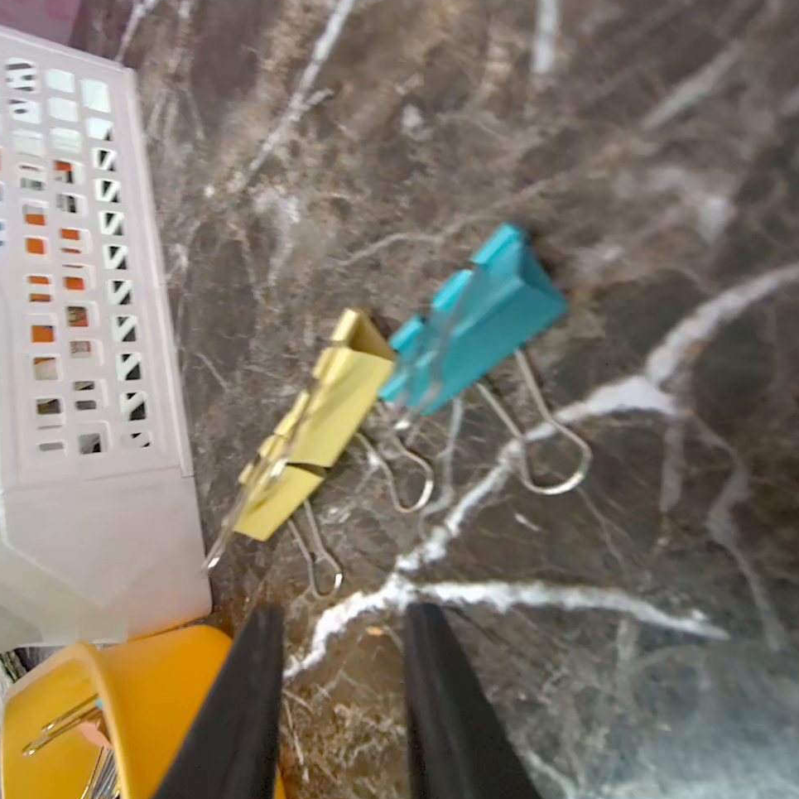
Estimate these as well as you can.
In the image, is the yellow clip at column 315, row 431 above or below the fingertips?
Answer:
The yellow clip at column 315, row 431 appears above the fingertips in the image.
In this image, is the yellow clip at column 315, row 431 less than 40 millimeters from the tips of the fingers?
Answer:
No
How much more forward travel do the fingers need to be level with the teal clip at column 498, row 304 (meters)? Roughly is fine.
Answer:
Close to 0.06 meters.
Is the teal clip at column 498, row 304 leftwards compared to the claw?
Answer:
No
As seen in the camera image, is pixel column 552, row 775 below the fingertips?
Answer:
Yes.
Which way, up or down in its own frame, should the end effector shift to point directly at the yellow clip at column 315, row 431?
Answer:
Move down.
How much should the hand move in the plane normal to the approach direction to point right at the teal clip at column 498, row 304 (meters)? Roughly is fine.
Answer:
It's 0.04 meters to the right and 0.03 meters up.
